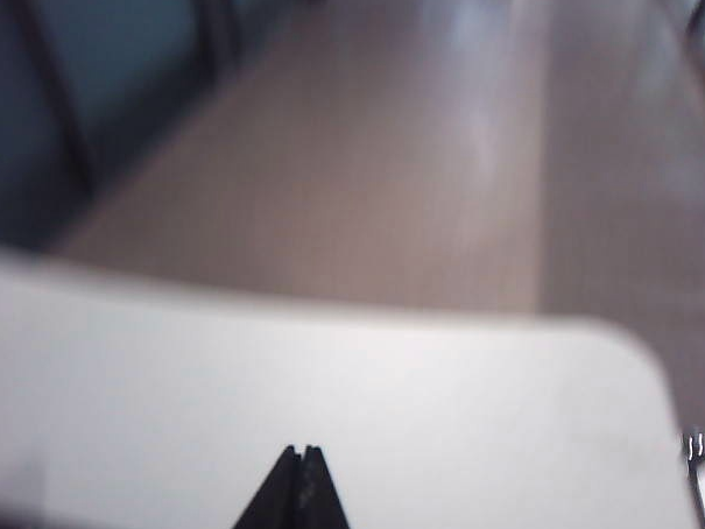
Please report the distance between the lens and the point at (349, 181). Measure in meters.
2.09 meters
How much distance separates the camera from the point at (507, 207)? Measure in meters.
1.89 meters
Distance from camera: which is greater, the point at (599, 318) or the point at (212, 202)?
the point at (212, 202)
